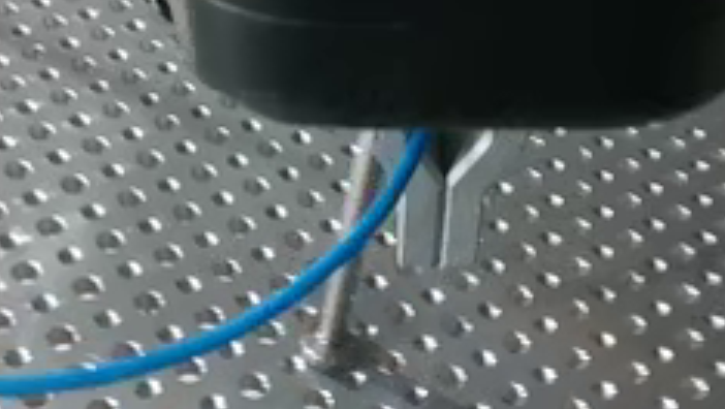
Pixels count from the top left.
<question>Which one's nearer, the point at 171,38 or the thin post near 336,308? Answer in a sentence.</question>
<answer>Checking the point at 171,38 against the thin post near 336,308, the one with less depth is the thin post near 336,308.</answer>
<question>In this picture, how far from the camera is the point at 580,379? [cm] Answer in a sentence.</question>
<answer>From where the picture was taken, the point at 580,379 is about 31.0 centimeters away.</answer>
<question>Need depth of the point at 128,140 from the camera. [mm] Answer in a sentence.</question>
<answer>The point at 128,140 is at a depth of 349 millimeters.</answer>
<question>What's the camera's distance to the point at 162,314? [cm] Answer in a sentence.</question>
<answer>The point at 162,314 lies at roughly 30.2 centimeters from the camera.</answer>
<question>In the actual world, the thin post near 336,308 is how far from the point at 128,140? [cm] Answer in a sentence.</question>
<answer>The thin post near 336,308 and the point at 128,140 sit about 11.7 centimeters from each other.</answer>
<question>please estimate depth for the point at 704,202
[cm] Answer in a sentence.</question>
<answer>The point at 704,202 appears at a camera distance of 37.8 centimeters.</answer>
